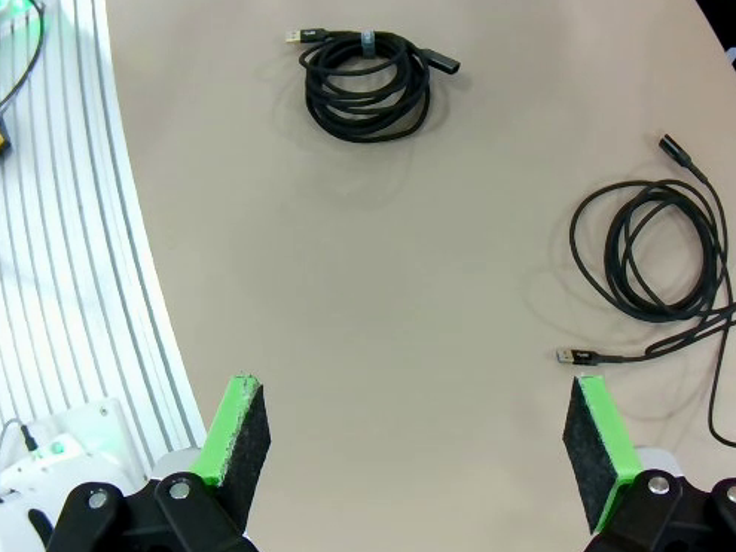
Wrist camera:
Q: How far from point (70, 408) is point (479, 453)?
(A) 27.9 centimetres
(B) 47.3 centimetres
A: B
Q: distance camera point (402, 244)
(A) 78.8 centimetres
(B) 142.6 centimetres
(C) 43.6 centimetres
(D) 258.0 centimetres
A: C
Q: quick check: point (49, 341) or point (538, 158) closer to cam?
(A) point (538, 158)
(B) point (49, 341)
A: A
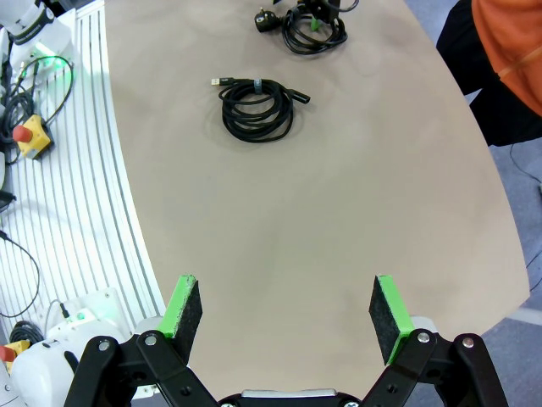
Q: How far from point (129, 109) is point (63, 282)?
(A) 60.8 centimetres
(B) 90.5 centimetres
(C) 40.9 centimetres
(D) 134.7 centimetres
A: C
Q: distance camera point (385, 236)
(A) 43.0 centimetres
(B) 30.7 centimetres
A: A
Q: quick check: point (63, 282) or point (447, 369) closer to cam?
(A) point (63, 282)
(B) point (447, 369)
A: B
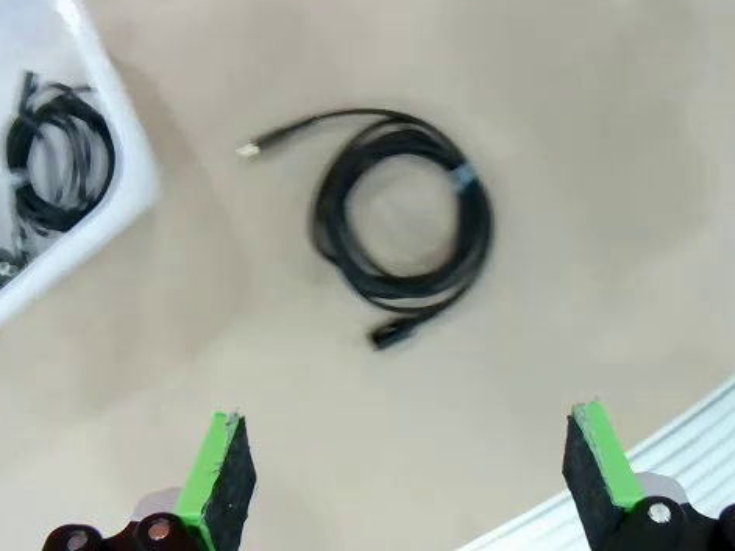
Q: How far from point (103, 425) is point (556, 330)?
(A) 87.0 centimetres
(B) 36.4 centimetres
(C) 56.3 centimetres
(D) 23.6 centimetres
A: B
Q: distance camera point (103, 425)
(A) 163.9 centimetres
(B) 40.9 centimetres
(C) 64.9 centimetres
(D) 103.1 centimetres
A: B
